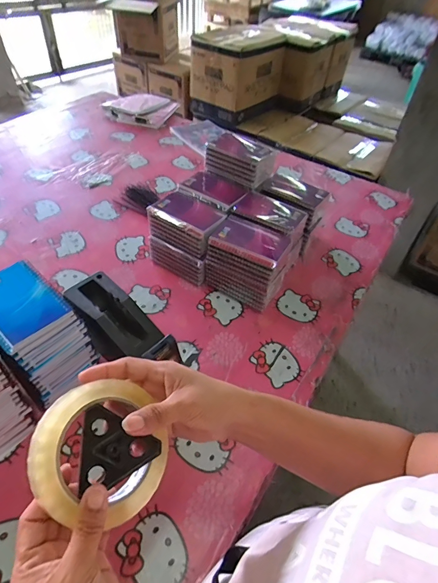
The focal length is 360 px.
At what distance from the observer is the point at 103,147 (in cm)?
109.6

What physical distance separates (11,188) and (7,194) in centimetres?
2.8

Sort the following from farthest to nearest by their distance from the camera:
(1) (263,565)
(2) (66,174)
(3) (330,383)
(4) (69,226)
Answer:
(3) (330,383) > (2) (66,174) > (4) (69,226) > (1) (263,565)

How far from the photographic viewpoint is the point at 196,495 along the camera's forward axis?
0.474 m

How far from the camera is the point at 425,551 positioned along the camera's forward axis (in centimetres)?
19.3

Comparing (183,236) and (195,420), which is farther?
(183,236)

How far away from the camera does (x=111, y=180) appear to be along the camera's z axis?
96.5 centimetres

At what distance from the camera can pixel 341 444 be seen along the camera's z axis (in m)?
0.341

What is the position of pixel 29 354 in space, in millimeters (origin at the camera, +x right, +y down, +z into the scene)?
(-238, 80, 453)

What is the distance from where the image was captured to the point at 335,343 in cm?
66.1

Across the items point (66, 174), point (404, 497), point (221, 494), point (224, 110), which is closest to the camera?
point (404, 497)

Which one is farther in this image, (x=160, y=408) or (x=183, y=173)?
(x=183, y=173)

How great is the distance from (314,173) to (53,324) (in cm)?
86.4

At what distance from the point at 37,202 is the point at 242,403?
0.794 m

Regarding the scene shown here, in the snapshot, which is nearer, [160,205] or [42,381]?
[42,381]

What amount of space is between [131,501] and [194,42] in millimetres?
2160

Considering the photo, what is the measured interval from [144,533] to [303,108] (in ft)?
7.871

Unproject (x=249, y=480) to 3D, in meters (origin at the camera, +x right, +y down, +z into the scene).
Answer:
(0.041, 0.259, 0.493)

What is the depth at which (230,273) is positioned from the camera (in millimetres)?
671

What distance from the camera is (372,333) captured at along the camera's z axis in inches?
67.45

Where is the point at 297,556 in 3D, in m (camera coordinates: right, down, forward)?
(0.054, 0.182, 0.248)

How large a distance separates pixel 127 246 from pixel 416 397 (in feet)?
4.395

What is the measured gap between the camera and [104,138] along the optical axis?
3.744 ft
